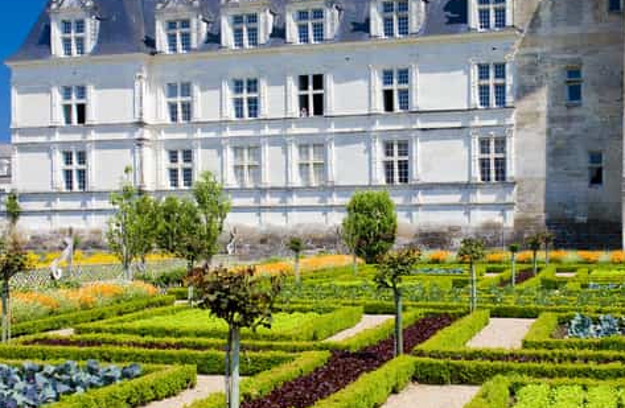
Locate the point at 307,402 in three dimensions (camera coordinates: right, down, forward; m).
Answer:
(-0.06, 2.39, 11.16)

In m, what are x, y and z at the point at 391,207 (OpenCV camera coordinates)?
(2.83, 0.13, 32.45)

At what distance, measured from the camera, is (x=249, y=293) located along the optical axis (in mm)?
8898

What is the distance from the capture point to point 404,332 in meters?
16.6

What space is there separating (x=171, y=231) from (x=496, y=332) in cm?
1207

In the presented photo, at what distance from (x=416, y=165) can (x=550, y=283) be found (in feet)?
42.3

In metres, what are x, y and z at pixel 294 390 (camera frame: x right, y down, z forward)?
(-0.23, 2.37, 11.80)

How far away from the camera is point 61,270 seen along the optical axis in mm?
26166

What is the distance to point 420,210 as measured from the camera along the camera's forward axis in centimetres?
3617

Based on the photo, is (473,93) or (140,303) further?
(473,93)

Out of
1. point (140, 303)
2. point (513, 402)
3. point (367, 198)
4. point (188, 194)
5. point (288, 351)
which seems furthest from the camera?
point (188, 194)

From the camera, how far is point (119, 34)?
130ft

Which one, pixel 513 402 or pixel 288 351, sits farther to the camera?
pixel 288 351

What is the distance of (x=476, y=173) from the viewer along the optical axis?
35.5m

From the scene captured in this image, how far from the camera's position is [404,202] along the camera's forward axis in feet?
119

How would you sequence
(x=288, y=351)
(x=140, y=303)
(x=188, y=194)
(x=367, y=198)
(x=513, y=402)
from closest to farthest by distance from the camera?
(x=513, y=402)
(x=288, y=351)
(x=140, y=303)
(x=367, y=198)
(x=188, y=194)

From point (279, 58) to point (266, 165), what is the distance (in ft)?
14.9

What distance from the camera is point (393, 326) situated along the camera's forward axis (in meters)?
17.1

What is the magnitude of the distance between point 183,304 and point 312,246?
15759mm

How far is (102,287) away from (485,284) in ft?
32.5

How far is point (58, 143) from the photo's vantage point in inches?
1587

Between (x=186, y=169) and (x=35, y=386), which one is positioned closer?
(x=35, y=386)

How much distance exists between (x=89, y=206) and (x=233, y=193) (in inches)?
255
